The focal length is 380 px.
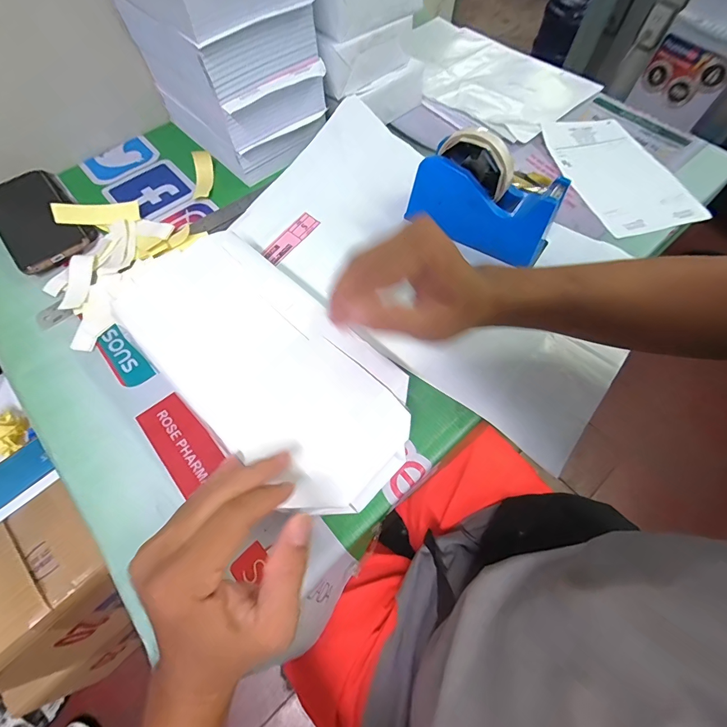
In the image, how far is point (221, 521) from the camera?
21.0 centimetres

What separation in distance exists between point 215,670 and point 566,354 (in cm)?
37.5

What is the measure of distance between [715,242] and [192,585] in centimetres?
197.7

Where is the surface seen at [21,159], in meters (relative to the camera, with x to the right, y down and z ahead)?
(-0.450, -0.269, 0.497)

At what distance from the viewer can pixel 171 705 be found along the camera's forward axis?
20.2 centimetres

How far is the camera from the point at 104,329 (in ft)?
1.293

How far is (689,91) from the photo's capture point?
4.231 ft

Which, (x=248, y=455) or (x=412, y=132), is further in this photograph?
(x=412, y=132)

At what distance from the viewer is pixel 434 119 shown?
1.833 ft

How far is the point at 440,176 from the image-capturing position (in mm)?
404

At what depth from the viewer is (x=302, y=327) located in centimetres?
32.7

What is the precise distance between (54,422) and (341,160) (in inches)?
16.84

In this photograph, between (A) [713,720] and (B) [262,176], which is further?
(B) [262,176]

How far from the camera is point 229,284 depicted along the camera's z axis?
34.8 cm

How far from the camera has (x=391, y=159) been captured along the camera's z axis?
0.489 metres

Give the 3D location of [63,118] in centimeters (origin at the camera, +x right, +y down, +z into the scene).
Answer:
(-40.2, -32.9, 50.7)

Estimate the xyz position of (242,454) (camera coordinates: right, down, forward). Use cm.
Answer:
(-8.9, 6.7, 27.8)

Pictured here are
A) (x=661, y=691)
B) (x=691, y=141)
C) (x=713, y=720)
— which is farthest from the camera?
(x=691, y=141)

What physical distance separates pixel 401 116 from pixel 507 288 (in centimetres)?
42.5

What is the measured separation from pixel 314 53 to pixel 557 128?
1.127 feet

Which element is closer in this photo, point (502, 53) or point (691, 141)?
point (691, 141)

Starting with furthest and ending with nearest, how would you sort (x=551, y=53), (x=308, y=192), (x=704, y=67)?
(x=551, y=53)
(x=704, y=67)
(x=308, y=192)

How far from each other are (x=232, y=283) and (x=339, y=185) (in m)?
0.221
